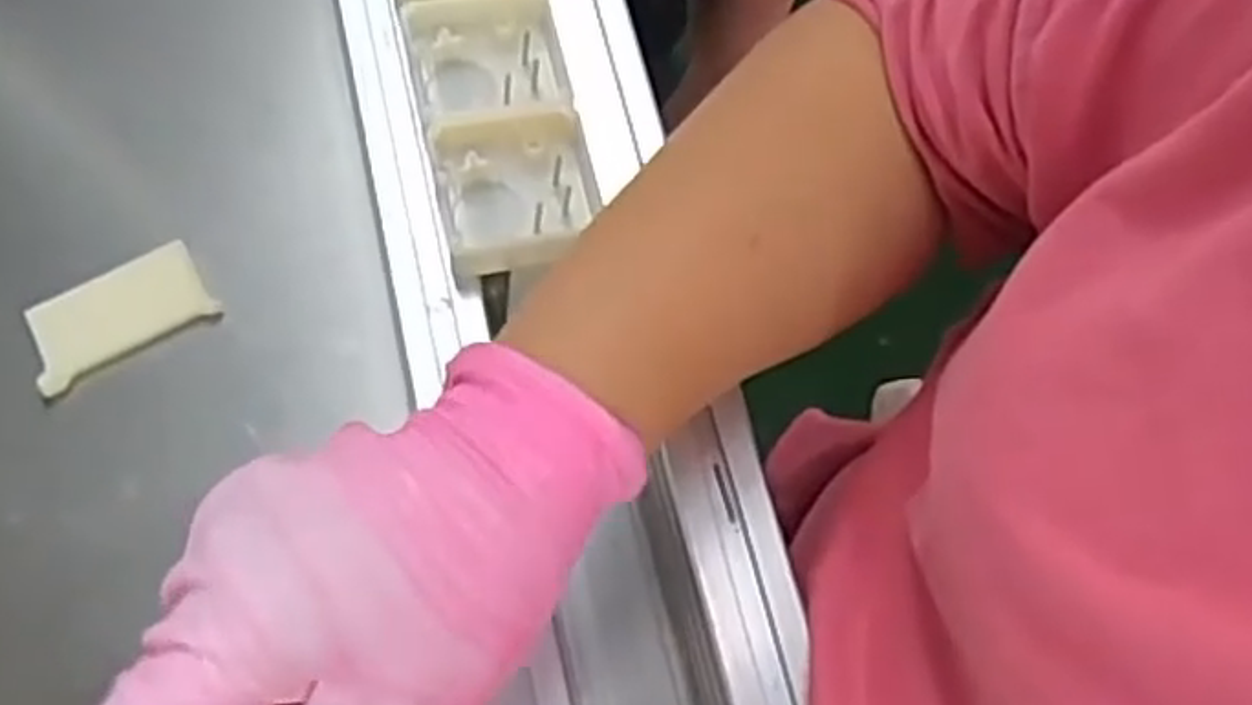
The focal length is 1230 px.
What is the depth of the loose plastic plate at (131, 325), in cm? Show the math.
Edges: (35, 386), (213, 295)
Physical size ≈ 8.6 cm
Apparent size = √((213 - 35)² + (386 - 295)²) = 200 px
Depth = focal length · physical size / apparent size = 1230 · 8.6 / 200 = 52.9 cm
